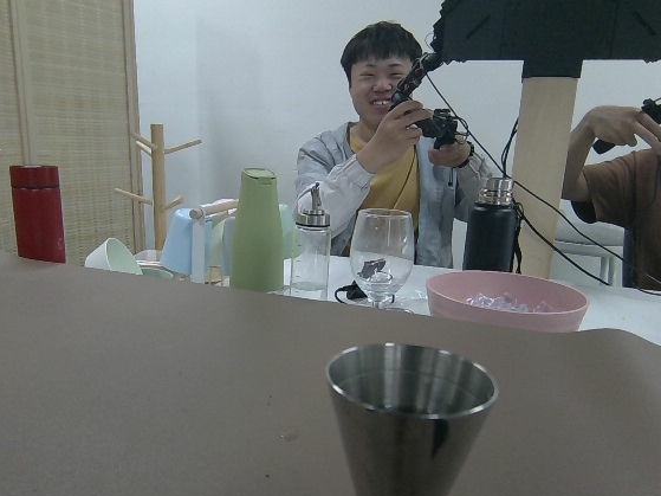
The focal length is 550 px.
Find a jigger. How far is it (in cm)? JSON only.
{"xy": [410, 445], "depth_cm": 13.6}
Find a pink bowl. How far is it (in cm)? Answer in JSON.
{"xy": [506, 297], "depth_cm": 77.6}
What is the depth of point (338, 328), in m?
0.53
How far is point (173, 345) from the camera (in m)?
0.47
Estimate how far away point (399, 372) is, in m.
0.17
